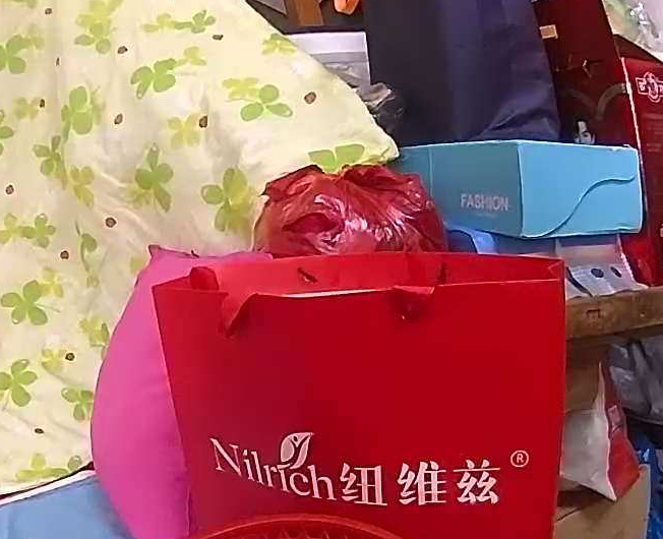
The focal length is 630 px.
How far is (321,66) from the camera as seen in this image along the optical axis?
930mm

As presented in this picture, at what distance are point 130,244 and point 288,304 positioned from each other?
2.185ft

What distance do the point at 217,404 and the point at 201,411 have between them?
0.027m

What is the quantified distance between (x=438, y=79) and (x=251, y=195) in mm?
302

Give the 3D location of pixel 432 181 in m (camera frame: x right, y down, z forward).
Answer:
(0.137, -0.122, 0.832)

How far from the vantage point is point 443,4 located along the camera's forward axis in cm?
78.3

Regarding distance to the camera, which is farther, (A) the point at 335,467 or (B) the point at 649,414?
(B) the point at 649,414

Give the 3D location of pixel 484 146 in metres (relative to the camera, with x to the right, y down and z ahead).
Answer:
(0.185, -0.154, 0.732)

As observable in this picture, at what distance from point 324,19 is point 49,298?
0.987 m

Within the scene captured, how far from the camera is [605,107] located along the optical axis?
2.625 feet

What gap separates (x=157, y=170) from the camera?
0.947 m

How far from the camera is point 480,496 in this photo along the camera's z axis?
1.485 feet

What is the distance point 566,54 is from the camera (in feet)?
2.741

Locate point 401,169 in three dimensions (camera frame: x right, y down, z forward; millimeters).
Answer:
(102, -147, 892)

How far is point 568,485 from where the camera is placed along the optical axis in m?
0.878

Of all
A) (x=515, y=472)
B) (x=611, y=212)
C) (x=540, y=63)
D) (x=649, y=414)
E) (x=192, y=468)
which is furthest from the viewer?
(x=649, y=414)

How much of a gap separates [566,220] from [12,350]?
1031 mm

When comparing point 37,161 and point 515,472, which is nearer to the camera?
point 515,472

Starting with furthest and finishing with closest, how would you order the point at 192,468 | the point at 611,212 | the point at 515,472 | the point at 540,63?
the point at 540,63 > the point at 611,212 > the point at 192,468 > the point at 515,472

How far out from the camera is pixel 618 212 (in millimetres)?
754

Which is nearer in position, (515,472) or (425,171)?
(515,472)

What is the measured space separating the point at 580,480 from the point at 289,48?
79.9 cm

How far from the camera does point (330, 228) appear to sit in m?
0.653
